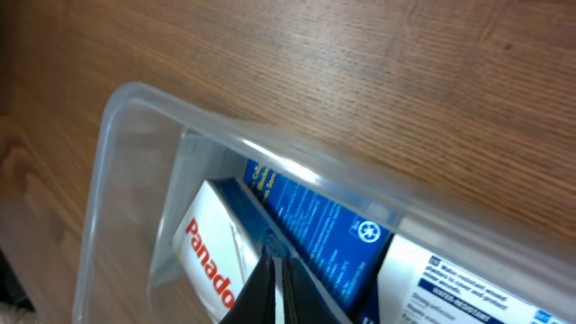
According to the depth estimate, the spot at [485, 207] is 133 millimetres from the camera.
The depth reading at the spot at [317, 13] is 172 millimetres.
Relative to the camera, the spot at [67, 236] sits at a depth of 360 millimetres.
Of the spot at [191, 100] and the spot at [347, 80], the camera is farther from the spot at [191, 100].
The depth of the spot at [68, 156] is 348 millimetres.
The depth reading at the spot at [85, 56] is 314 millimetres.
